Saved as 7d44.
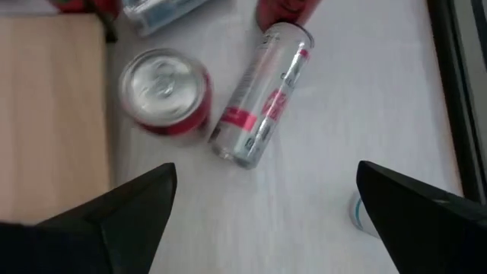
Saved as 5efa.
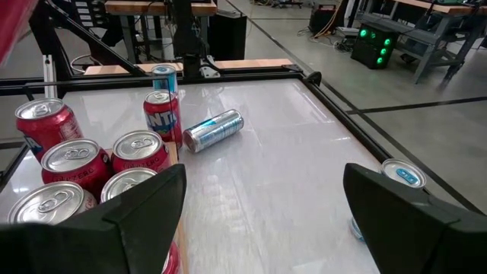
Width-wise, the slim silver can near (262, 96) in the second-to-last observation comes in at 52 mm.
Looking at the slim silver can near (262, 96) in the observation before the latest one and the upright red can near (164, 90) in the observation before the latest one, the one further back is the slim silver can.
